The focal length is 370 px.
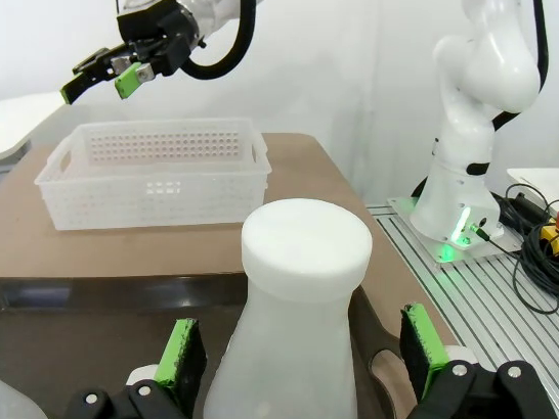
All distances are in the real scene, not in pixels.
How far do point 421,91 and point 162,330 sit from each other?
4.397ft

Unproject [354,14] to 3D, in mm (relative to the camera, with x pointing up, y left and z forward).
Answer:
(681, -260, 1154)

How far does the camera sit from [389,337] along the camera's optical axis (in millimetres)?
278

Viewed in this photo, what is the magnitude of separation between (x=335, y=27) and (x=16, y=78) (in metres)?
1.20

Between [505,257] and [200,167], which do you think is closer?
[200,167]

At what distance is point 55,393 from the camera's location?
0.23 metres

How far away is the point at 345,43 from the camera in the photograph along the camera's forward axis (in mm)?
1204

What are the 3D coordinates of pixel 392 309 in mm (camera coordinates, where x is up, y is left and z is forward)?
(-99, -112, 348)

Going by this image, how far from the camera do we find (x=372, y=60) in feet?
4.09

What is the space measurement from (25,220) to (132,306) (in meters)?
0.25

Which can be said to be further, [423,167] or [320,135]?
[423,167]

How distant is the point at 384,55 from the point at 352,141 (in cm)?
35.5

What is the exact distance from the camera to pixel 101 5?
1029 millimetres

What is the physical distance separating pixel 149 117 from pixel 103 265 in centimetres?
99.6

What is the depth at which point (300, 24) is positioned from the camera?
3.786ft

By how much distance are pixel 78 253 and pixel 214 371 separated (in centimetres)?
22.2

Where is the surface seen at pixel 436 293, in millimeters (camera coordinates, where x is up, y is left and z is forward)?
(-137, -256, 556)

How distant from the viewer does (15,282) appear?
29.1cm

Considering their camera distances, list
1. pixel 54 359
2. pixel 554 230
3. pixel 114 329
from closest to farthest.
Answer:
pixel 54 359
pixel 114 329
pixel 554 230

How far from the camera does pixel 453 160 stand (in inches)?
24.11

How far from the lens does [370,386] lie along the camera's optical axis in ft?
0.88

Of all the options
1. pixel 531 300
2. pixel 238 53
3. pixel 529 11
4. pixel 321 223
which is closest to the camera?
pixel 321 223

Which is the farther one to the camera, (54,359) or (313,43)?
(313,43)
